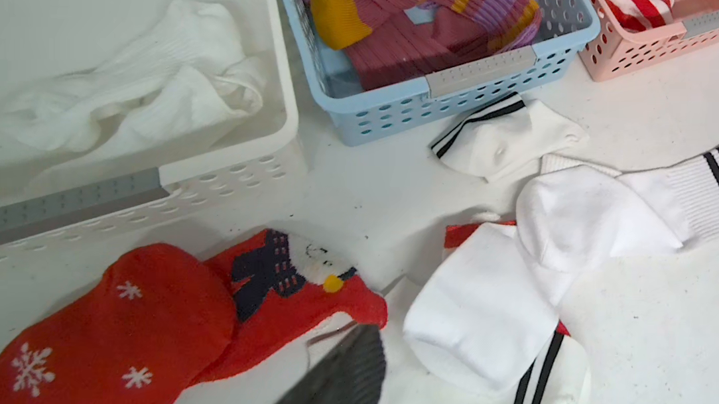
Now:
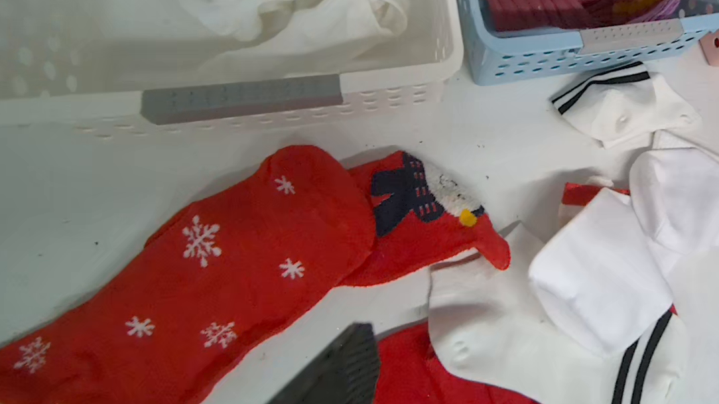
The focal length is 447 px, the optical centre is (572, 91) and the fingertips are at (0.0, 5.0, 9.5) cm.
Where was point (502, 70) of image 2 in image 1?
[366, 127]
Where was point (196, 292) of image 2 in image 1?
out of view
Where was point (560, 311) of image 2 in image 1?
[441, 359]
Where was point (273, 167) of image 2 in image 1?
[115, 274]
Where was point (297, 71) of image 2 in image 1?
[120, 172]
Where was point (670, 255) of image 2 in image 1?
[562, 276]
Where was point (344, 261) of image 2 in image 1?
[199, 357]
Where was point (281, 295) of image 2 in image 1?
out of view
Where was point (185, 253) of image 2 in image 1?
[14, 386]
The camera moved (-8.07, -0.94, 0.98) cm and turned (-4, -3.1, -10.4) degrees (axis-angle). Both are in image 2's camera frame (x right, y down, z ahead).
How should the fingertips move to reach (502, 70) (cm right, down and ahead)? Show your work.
Same point in image 1: (366, 127)
Lens distortion: small
Corrected for the turn = (366, 127) rotated by (4, 3.1, 10.4) degrees = (394, 61)
Shift in x = 394 - 502 = -108 px
Pixels from centre = 394 - 572 = -178 px
Depth = (focal length × move right - pixels from centre × move ahead) / shift = (447 × (-8.07) - (-178) × 0.98) / (-108) = (-3607.29 - (-174.44)) / (-108) = -3432.85 / (-108) = 31.8 cm
Right of the camera = (x - centre x) × depth / focal length = (502 - 572) × 31.8 / 447 = -5.0 cm
Down from the camera = (y - centre y) × depth / focal length = (70 - 91) × 31.8 / 447 = -1.5 cm
Offset = (right, down, depth) - fingertips = (-5.0, -1.5, 31.8) - (0.0, 5.0, 9.5) = (-5.0, -6.5, 22.3) cm
Between the fingers? no
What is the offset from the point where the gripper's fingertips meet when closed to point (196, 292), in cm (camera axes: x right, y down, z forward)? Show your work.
Same point in image 1: out of view, so can't triangulate
Depth ≈ 23.0 cm
Right of the camera ≈ -19.4 cm
Down from the camera ≈ 9.7 cm
Offset = (right, down, depth) - fingertips = (-19.4, 9.7, 23.0) - (0.0, 5.0, 9.5) = (-19.4, 4.7, 13.5) cm
Between the fingers? no
